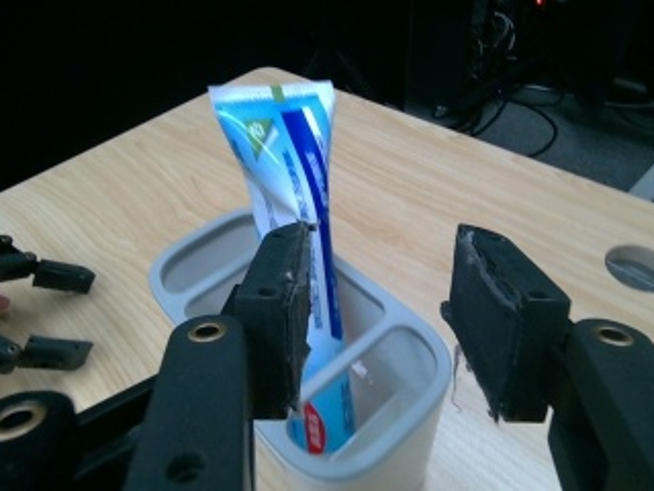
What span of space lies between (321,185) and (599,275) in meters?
0.261

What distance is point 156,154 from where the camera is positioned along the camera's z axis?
1.655ft

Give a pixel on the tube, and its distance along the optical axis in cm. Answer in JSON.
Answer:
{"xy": [283, 154], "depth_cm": 17.8}

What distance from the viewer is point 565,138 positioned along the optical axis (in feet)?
5.086

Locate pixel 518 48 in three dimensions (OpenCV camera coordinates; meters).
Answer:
(0.747, -0.771, 1.697)

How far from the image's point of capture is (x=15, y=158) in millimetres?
765

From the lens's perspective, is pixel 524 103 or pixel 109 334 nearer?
pixel 109 334

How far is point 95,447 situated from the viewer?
6.3 centimetres

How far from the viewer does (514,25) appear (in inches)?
64.67

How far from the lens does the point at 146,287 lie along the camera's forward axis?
0.369m

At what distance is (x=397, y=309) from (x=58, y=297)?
12.18 inches

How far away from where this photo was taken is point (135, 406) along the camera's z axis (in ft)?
0.219

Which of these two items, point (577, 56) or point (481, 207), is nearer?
point (481, 207)

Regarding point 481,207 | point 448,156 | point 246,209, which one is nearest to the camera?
point 246,209

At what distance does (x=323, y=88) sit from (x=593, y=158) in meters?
1.558

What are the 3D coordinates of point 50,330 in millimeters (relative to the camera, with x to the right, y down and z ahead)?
(-212, 65, 348)

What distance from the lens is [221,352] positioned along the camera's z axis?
6.6cm

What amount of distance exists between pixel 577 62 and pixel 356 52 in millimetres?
744
